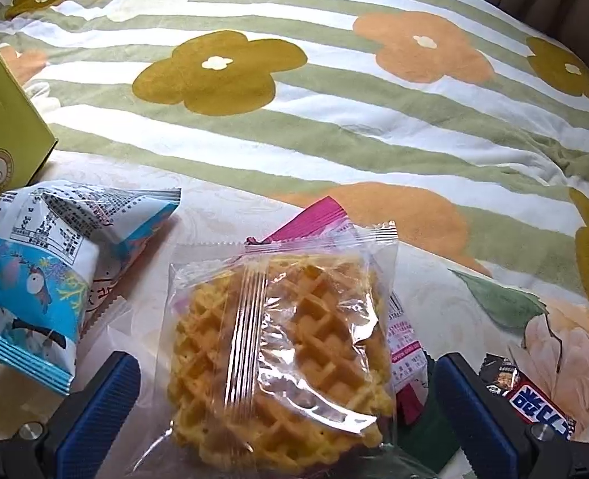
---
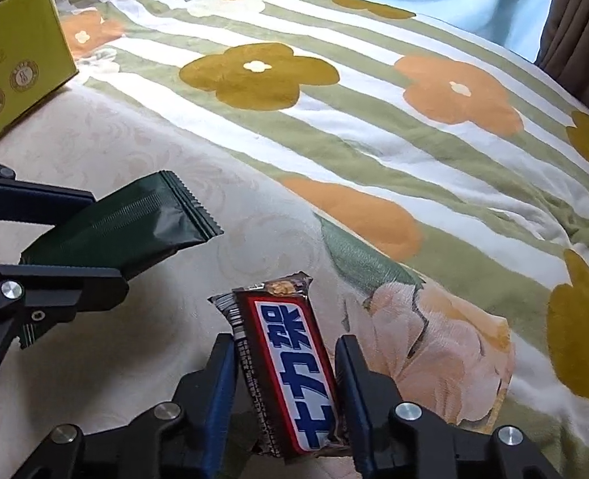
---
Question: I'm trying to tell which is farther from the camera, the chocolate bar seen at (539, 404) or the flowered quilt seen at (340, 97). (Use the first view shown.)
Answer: The flowered quilt.

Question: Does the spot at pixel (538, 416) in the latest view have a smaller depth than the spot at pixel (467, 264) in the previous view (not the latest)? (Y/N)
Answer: Y.

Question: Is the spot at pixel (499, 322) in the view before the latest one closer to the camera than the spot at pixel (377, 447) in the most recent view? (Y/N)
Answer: N.

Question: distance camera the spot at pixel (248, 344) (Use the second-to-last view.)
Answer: 10.9 cm.

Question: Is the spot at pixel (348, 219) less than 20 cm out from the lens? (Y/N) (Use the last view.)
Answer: N.

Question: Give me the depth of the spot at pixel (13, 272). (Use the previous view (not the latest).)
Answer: 11.8 cm.

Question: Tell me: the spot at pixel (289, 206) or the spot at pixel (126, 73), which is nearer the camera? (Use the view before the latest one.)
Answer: The spot at pixel (289, 206).

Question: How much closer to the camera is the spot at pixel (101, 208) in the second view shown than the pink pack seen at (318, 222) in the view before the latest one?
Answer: 4.7 cm.

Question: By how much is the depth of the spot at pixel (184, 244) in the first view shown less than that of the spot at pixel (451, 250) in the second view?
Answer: 13.7 cm.

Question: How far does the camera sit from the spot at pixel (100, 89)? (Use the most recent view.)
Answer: 59.1 cm.

